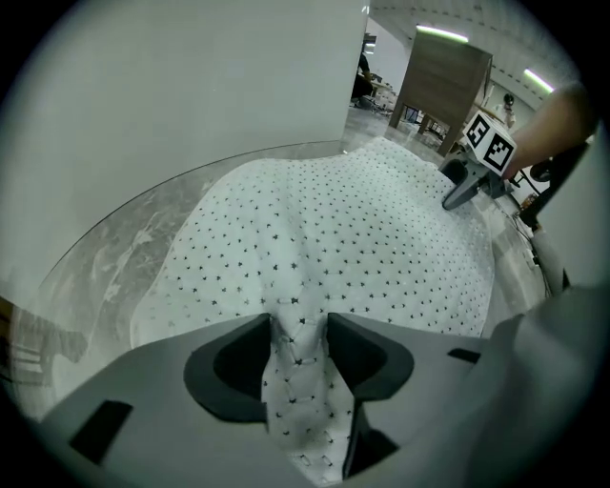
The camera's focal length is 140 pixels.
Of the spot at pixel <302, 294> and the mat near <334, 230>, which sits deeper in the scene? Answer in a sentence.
The mat near <334, 230> is the more distant one.
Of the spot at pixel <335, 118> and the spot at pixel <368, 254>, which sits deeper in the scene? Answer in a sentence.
The spot at pixel <335, 118> is the more distant one.
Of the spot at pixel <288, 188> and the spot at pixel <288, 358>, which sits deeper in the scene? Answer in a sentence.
The spot at pixel <288, 188> is the more distant one.
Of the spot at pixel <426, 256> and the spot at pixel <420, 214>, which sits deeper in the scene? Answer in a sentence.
The spot at pixel <420, 214> is the more distant one.
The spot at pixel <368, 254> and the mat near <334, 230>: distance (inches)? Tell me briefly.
Roughly 1.8 inches.
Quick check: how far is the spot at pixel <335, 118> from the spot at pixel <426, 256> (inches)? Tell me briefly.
About 15.2 inches apart.
